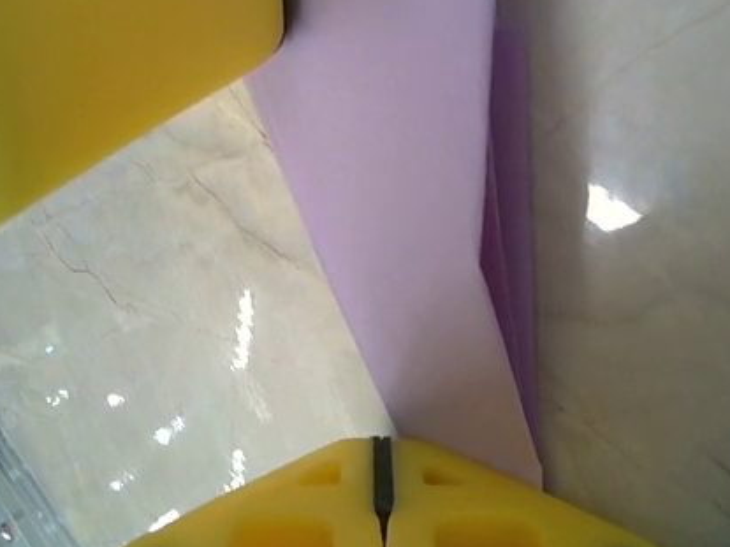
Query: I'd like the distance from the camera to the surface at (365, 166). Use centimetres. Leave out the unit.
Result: 7.6
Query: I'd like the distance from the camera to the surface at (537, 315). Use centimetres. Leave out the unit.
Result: 7.0
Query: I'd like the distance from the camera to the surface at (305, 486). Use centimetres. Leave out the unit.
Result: 7.9
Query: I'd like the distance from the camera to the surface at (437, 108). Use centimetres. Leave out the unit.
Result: 6.6
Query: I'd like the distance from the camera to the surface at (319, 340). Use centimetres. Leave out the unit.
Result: 10.0
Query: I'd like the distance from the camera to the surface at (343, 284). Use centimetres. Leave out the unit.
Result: 8.8
